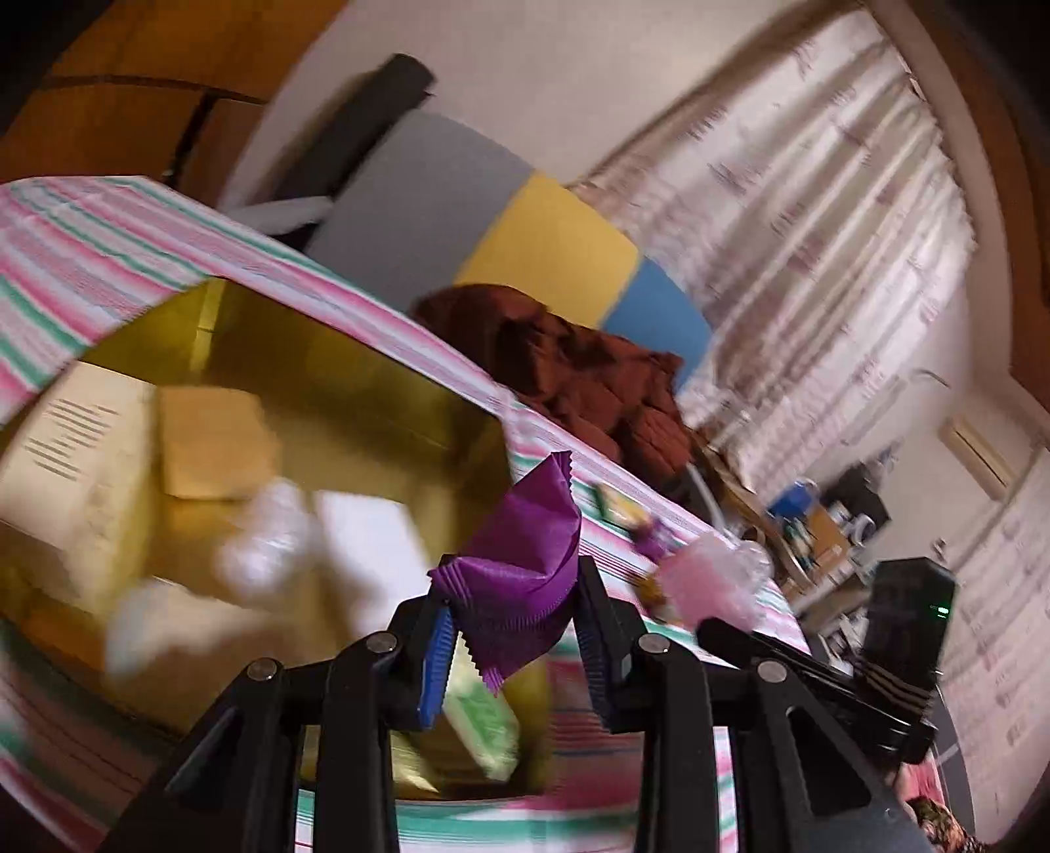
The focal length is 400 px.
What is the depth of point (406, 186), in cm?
79.2
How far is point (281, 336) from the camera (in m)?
0.263
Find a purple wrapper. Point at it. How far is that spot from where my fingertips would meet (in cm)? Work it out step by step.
Where the fingertips would meet: pixel (515, 562), depth ≈ 13.1 cm
Purple wrapper: pixel (508, 584), depth ≈ 9.7 cm
Ahead = object depth - fingertip depth = 9.7 - 13.1 = -3.4 cm
Right of the fingertips ≈ -0.1 cm
Down from the fingertips ≈ -0.3 cm
Total distance = √(ahead² + right² + down²) = √((-3.4)² + (-0.1)² + (-0.3)²) = 3.4 cm
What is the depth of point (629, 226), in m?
1.094
